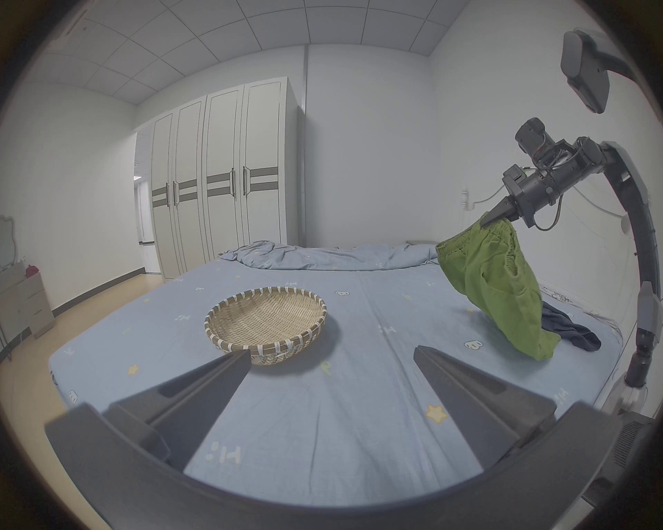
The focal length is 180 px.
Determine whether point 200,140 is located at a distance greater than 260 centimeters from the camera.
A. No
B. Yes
A
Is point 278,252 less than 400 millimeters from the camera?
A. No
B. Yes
A
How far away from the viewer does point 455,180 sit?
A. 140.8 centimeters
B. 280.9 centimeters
A
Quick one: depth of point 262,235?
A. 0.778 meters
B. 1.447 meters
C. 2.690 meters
B
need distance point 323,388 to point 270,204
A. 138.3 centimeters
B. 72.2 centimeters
A
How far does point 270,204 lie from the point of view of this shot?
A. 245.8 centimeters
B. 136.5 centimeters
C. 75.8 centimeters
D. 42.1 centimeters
B
